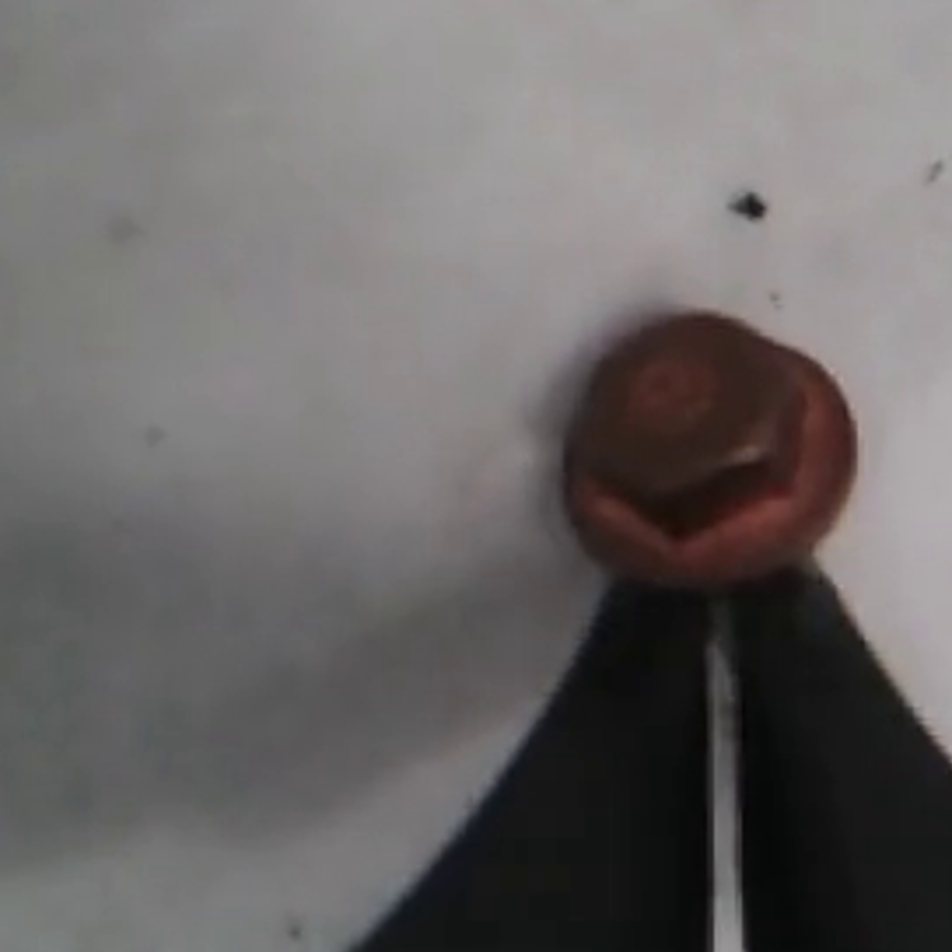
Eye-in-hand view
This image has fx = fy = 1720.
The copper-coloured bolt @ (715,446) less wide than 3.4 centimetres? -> Yes.
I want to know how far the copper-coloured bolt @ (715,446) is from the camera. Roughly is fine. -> 11 centimetres.
